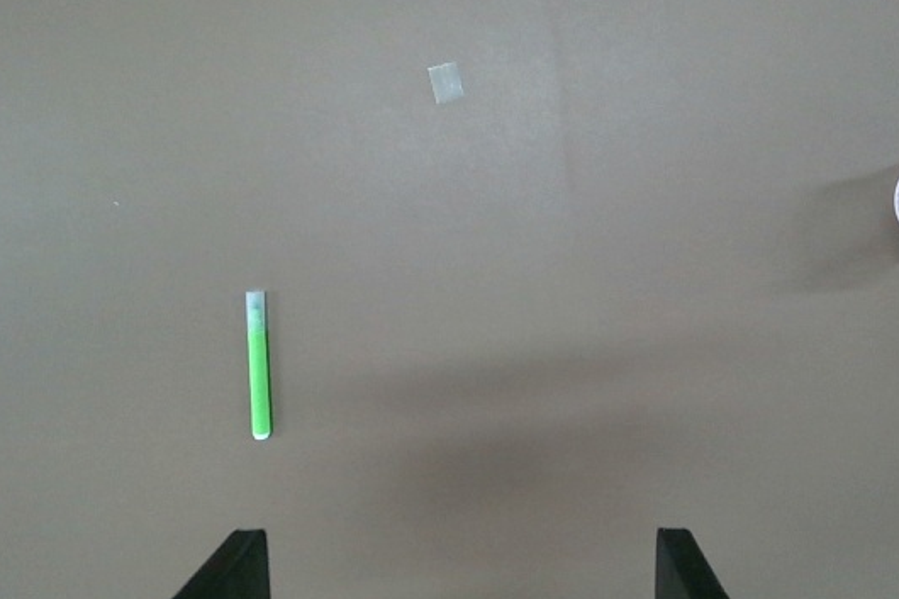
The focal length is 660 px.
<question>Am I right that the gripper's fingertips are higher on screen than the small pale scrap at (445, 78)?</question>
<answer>no</answer>
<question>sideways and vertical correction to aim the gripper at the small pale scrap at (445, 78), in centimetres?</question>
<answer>left: 4.0 cm, up: 20.6 cm</answer>
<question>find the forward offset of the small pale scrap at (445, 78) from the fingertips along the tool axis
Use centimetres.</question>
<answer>39.6 cm</answer>
